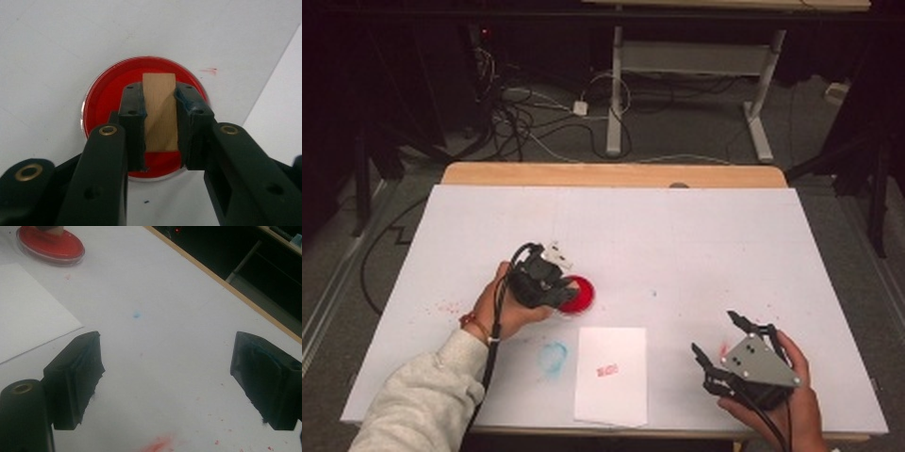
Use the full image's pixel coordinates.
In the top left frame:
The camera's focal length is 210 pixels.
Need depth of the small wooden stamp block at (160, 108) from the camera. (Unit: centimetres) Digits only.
9.9
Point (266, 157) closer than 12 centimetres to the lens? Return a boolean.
True
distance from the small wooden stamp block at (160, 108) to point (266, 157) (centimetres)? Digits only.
5.0
